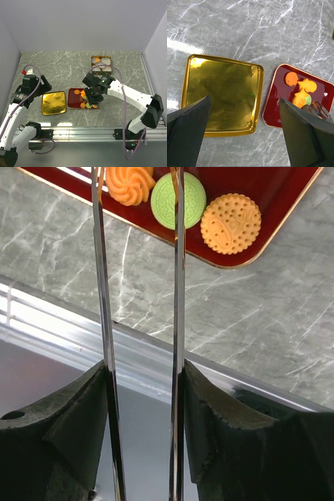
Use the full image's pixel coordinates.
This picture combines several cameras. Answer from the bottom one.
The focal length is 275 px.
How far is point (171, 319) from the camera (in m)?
0.30
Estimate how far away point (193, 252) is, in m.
0.24
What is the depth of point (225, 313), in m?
0.29
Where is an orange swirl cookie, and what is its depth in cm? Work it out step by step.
Pixel: (130, 184)
Edge pixels: (106, 186), (152, 186)
Size in the image = 152 - 106 = 46 px
Physical size ~ 3.7 cm
Depth = focal length * physical size / size in the image = 275 * 3.7 / 46 = 22.1 cm
